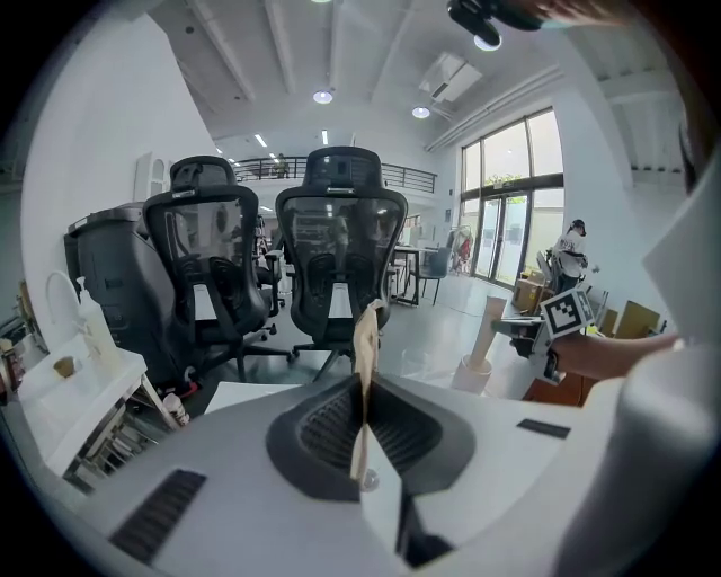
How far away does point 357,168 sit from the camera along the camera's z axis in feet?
1.79

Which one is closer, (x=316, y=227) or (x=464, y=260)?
(x=316, y=227)

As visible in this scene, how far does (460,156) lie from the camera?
404.8 centimetres

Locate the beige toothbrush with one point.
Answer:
[488, 331]

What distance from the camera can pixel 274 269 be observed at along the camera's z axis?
0.92 meters

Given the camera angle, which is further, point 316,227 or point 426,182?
point 426,182

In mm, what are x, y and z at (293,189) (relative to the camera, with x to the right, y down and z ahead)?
(-249, -370, 548)

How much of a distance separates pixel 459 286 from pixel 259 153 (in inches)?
273.98

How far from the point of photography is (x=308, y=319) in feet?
2.48

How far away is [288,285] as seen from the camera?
2.54 m

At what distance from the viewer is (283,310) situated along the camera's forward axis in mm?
1832

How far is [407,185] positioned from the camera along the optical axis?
516.2 cm

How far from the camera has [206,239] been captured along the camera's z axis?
1.727 ft

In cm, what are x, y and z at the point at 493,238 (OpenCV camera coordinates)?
(341.0, -133.2, 360.8)

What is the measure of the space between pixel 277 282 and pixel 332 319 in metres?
0.47

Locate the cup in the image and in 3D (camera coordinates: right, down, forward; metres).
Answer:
[474, 373], at (0.262, 0.193, 0.325)

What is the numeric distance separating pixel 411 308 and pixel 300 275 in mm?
1735

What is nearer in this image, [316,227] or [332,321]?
[316,227]

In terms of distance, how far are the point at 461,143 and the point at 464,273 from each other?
4124 mm
